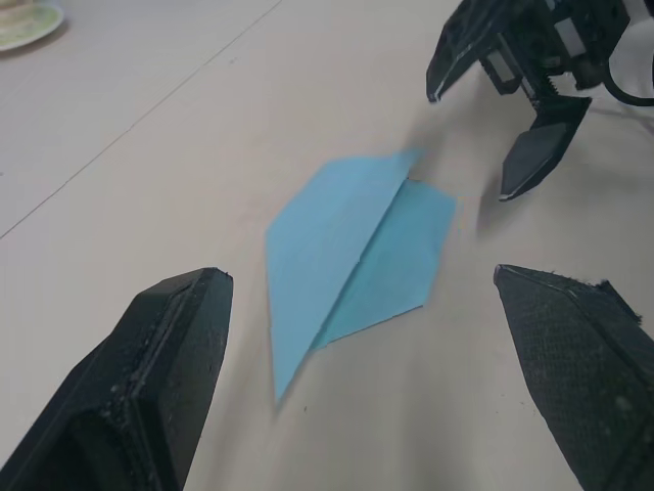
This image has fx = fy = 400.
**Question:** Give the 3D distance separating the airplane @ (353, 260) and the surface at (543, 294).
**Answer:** Approximately 0.131 m.

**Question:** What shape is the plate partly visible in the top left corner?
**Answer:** Round, with a curved edge

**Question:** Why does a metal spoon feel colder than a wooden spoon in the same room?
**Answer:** Metal conducts heat away from your hand faster than wood does.

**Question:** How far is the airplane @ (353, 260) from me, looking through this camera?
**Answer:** Approximately 0.208 m.

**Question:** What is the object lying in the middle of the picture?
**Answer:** It is a folded piece of blue paper.

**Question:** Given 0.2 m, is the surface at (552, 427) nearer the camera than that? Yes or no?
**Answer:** Yes.

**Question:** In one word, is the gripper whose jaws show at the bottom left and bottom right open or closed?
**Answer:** Open

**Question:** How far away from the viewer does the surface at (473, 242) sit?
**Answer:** Approximately 0.215 m.

